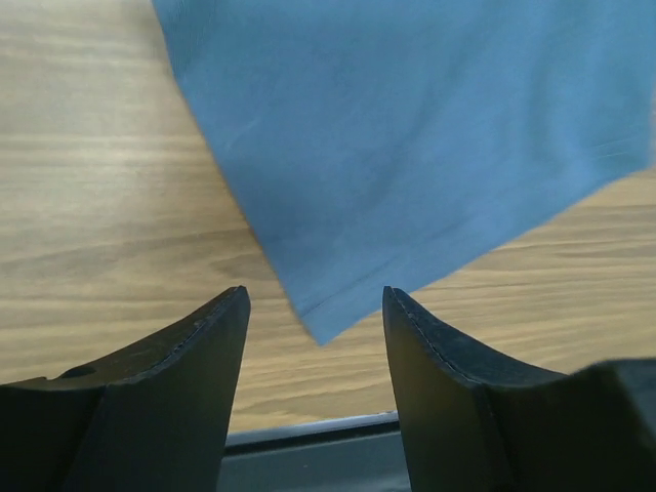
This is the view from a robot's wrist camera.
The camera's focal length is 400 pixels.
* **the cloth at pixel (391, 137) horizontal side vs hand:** right
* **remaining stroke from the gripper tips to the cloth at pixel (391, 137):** 6 cm
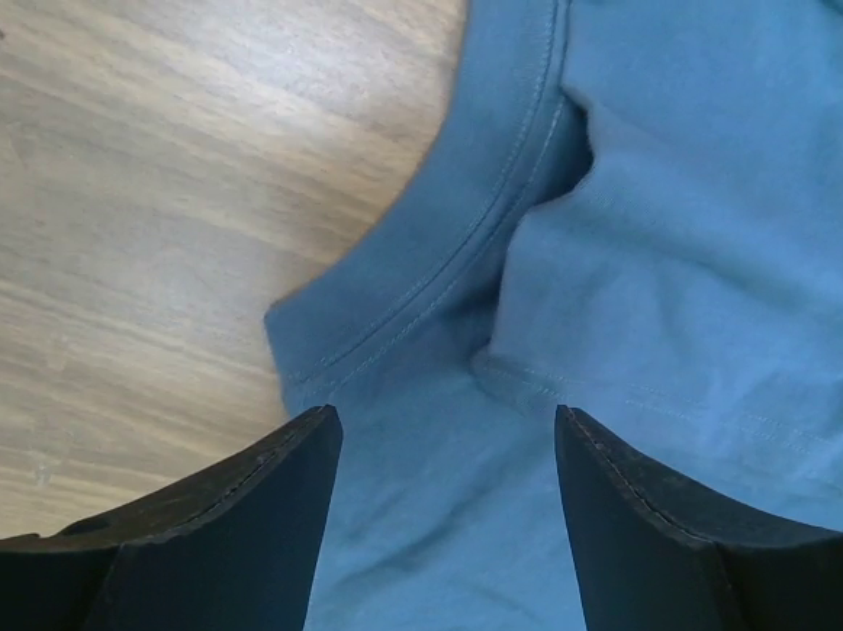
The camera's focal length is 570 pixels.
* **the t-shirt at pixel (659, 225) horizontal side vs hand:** right
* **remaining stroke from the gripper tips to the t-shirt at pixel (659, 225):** 6 cm
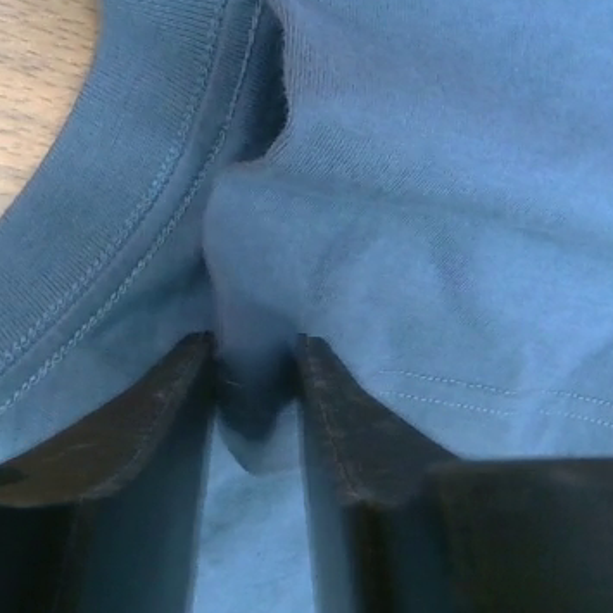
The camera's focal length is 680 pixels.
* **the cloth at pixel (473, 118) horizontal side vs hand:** right
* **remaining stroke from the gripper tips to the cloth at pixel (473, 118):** 4 cm
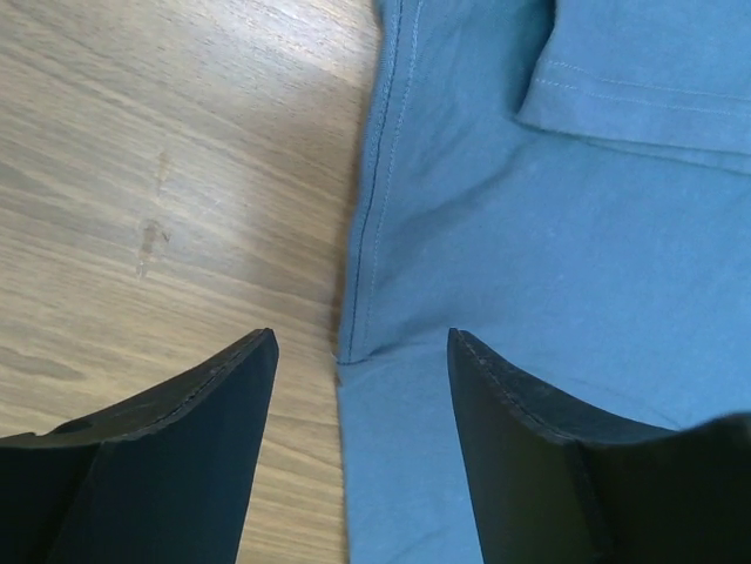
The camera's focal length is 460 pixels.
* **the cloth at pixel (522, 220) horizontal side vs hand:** right
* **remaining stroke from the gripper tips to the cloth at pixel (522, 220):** 6 cm
